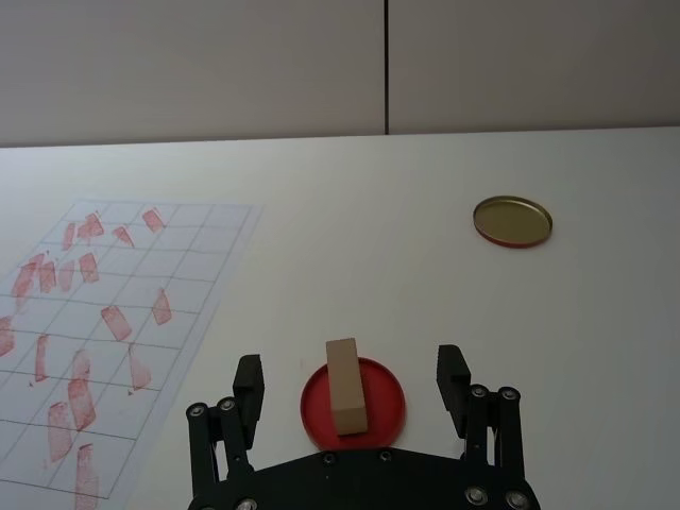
[request] Quick one: is the wooden stamp under 40 millimetres wide? True or false?
[reply] true
[request] how long is the wooden stamp
[reply] 54 millimetres
[request] Find the depth of the wooden stamp.
[reply] 233 millimetres
